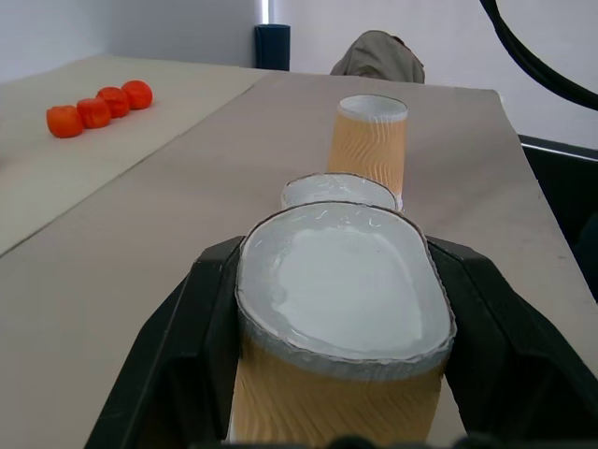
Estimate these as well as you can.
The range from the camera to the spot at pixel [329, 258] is 8.7 cm.
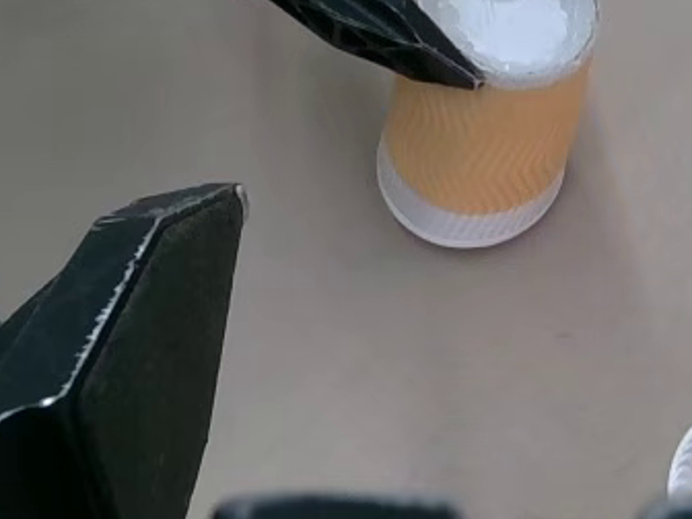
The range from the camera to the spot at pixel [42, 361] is 6.4 cm.
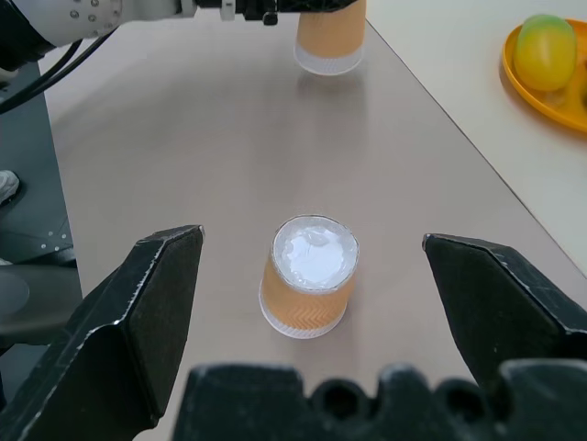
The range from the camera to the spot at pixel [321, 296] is 21.2 cm.
